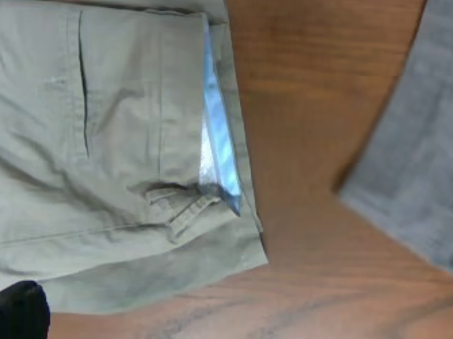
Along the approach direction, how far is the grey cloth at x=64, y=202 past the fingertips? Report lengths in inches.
Measured along the approach axis, the fingertips are short of the grey cloth at x=64, y=202 by 9.0 in.
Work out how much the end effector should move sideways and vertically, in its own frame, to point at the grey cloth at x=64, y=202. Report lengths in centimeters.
In the gripper's frame, pointing the fingers straight at the grey cloth at x=64, y=202 calls for a shift of 15.5 cm left and 12.5 cm down.
